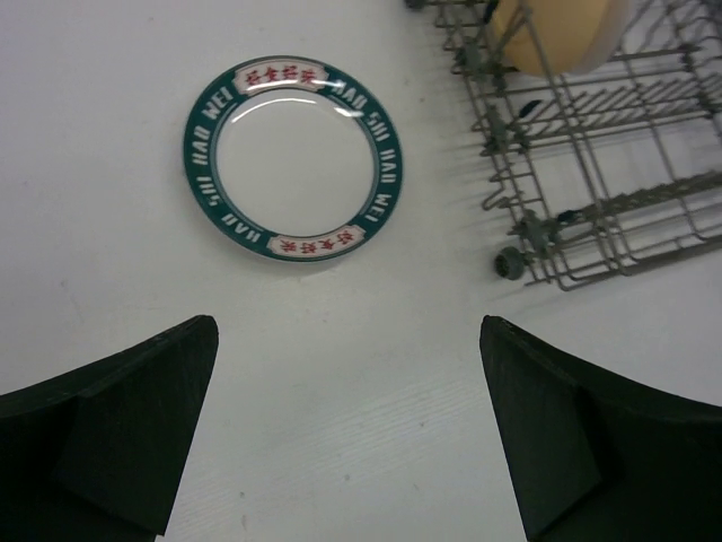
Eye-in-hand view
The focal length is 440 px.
In this image, should the gripper shift left or right to narrow the gap between itself and the small wheel located at x=510, y=262?
Right

To avoid a collision with the tan plate located at x=580, y=31, should the gripper sidestep left or right?
Left

Tell me whether the tan plate located at x=580, y=31 needs to go down or up in the image to reach the small wheel located at x=510, y=262.
Down

